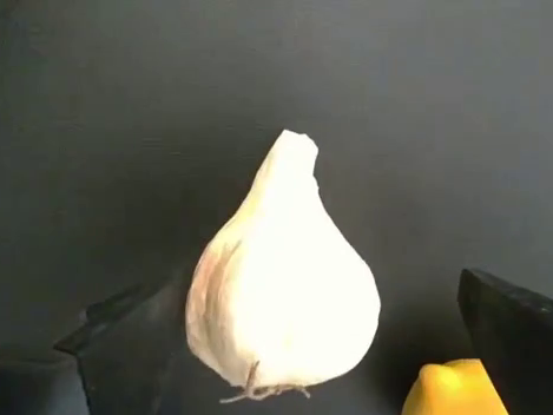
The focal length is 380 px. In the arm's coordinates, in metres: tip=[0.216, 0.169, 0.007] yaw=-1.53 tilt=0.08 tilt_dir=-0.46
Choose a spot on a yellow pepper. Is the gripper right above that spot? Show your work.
Yellow pepper: pixel (452, 399)
Where the gripper would land: (333, 279)
Error right in the picture: about 0.035 m
Error up in the picture: about -0.033 m
Picture right, in the arm's axes = (cos(yaw), sin(yaw)) = (cos(-1.53), sin(-1.53)) = (0.041, -0.999)
Picture up, in the arm's axes = (-sin(yaw), cos(yaw)) = (0.999, 0.041)
Move = error right * picture right + error up * picture up = 0.035 * (0.041, -0.999) + (-0.033) * (0.999, 0.041) = (-0.032, -0.036) m
New position = tip + move = (0.216, 0.169) + (-0.032, -0.036) = (0.184, 0.133) m
Distance to move = sqrt((-0.032)^2 + (-0.036)^2) = 0.048 m
Lined up (within 0.02 m)? 0.048 >= 0.02, so no
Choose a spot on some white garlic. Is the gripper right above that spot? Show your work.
White garlic: pixel (284, 300)
Where the gripper would land: (333, 279)
Error right in the picture: about -0.014 m
Error up in the picture: about 0.006 m, after correcting for the viewing angle (in raw pixels, the point is below the landing spot)
Picture right, in the arm's axes = (cos(yaw), sin(yaw)) = (cos(-1.53), sin(-1.53)) = (0.041, -0.999)
Picture up, in the arm's axes = (-sin(yaw), cos(yaw)) = (0.999, 0.041)
Move = error right * picture right + error up * picture up = -0.014 * (0.041, -0.999) + 0.006 * (0.999, 0.041) = (0.005, 0.014) m
New position = tip + move = (0.216, 0.169) + (0.005, 0.014) = (0.221, 0.183) m
Distance to move = sqrt(0.005^2 + 0.014^2) = 0.015 m
Lined up (within 0.02 m)? 0.015 < 0.02, so yes
